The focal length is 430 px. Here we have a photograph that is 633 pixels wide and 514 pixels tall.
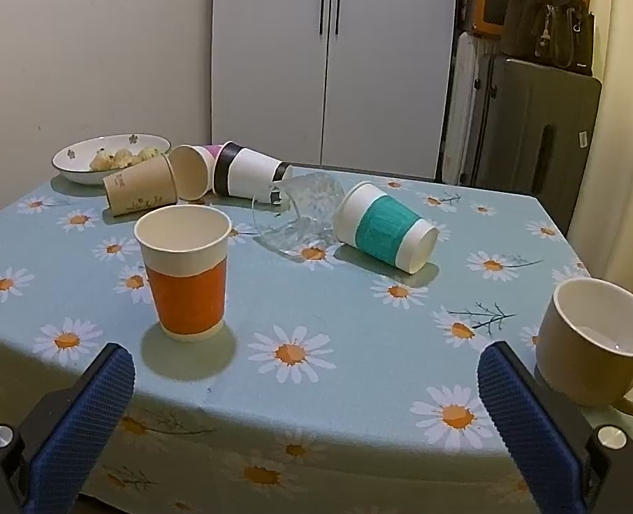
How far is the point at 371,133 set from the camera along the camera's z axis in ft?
5.688

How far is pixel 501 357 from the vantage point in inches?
3.88

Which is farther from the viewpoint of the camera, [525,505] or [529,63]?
[529,63]

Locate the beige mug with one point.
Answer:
[599, 342]

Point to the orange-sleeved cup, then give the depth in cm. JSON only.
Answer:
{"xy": [186, 280], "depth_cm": 28.8}

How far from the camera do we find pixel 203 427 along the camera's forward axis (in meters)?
0.273

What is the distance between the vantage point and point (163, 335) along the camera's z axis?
32.9 centimetres

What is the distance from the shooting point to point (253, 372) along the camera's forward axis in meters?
0.304

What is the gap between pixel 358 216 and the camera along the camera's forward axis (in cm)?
42.9

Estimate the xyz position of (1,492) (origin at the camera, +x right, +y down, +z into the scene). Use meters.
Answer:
(-0.051, 0.040, 0.049)

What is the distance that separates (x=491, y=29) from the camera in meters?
1.211

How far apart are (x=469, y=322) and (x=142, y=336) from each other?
28.1 cm

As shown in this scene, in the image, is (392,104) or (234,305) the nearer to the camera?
(234,305)

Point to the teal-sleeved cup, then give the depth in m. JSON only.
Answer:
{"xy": [386, 228], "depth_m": 0.417}

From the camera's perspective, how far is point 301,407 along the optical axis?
27.8 centimetres

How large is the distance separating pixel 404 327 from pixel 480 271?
0.462 ft

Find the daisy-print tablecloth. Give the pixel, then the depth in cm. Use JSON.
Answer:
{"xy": [239, 366], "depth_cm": 30.8}

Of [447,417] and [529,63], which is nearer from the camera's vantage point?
[447,417]

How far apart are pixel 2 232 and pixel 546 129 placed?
1.344 m

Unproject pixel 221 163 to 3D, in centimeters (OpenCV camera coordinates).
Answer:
(-12.3, -12.0, 53.5)

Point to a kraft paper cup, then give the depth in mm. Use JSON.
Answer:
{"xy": [138, 184], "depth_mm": 489}

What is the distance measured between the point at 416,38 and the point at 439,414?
159.8 cm

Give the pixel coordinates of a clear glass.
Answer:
[302, 213]
